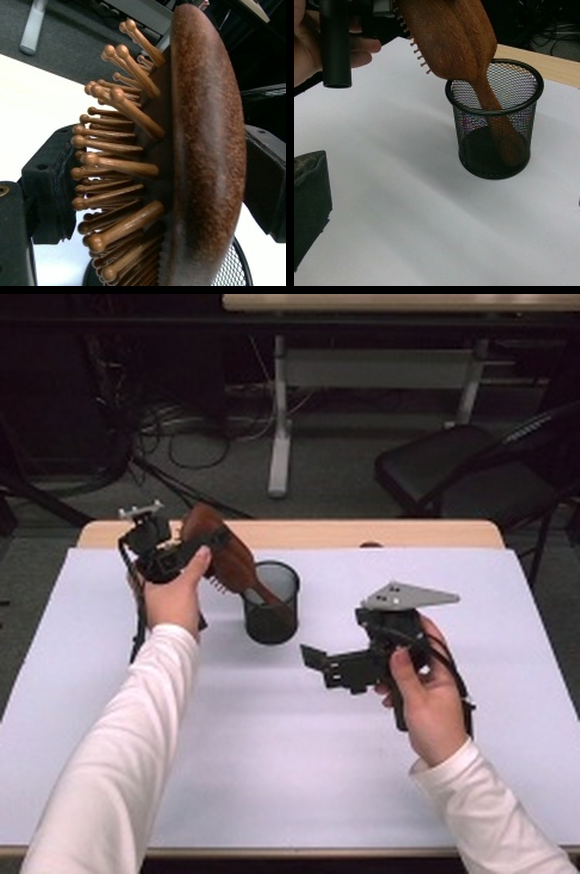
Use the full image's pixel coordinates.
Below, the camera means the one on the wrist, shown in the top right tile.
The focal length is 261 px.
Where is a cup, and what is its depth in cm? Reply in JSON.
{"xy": [493, 120], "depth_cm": 22.4}
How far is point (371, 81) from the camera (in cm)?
47.4
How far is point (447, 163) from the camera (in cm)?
31.3
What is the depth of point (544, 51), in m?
1.59
